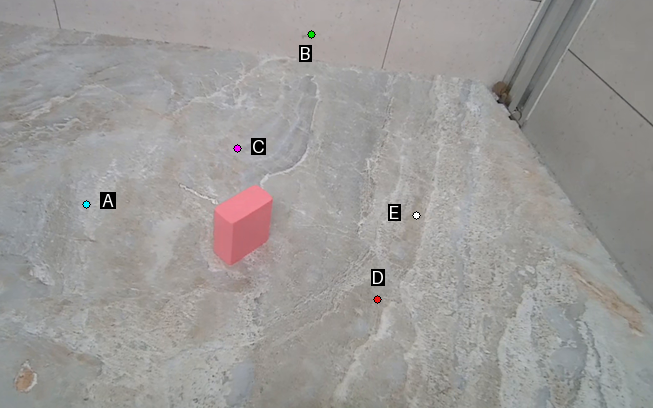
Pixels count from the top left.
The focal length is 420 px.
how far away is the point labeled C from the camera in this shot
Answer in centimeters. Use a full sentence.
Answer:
The point labeled C lies at roughly 30.2 centimetres from the camera.
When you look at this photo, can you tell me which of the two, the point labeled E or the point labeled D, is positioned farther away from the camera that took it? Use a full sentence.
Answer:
Of the point labeled E and the point labeled D, the one with the larger depth is the point labeled E.
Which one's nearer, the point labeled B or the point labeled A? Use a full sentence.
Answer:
In the depth comparison of the point labeled B and the point labeled A, the closer one is the point labeled A.
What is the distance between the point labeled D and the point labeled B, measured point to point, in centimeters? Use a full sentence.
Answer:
Taking depth into account, the point labeled D and the point labeled B are 28.8 centimetres apart.
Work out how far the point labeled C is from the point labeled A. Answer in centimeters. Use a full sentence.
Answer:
The point labeled C and the point labeled A are 10.4 centimetres apart.
